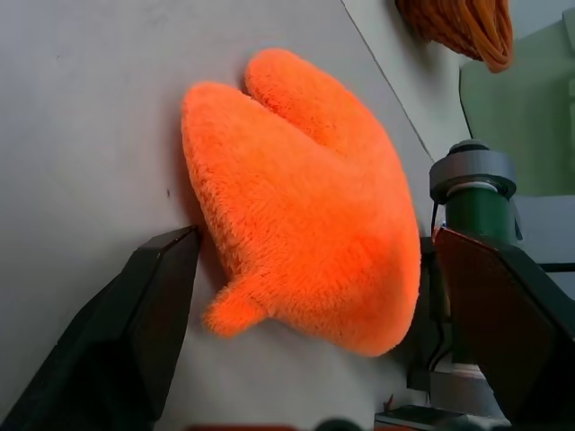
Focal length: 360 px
3D distance between point x=241, y=310 and point x=353, y=139 ... 6.9cm
point x=154, y=43 distance from lens ... 10.6cm
camera-to-point x=13, y=140 distance ... 7.7cm
point x=450, y=265 depth ... 9.8cm
point x=243, y=316 depth estimate ... 9.3cm
Distance (point x=450, y=265, point x=386, y=417) ... 11.6cm
